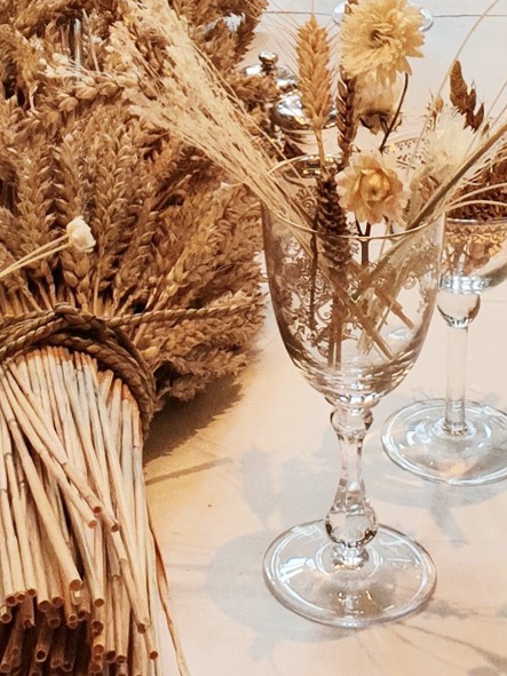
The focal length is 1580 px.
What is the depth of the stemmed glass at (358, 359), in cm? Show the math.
Endpoints: (353, 235), (353, 627)
Physical size ≈ 21.0 cm
Apparent size = 627 − 235 = 392 px
Depth = focal length × physical size / apparent size = 1580 × 21.0 / 392 = 84.6 cm
